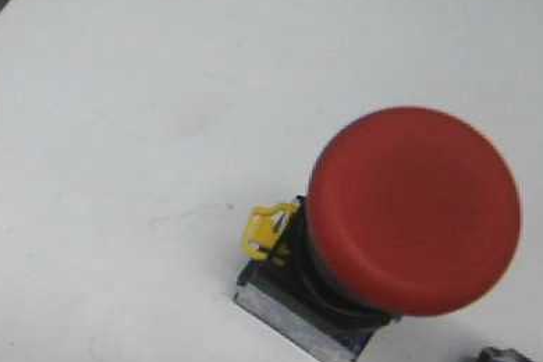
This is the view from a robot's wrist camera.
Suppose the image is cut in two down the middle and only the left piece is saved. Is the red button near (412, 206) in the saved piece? No.
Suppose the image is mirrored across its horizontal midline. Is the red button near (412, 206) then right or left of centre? Right.
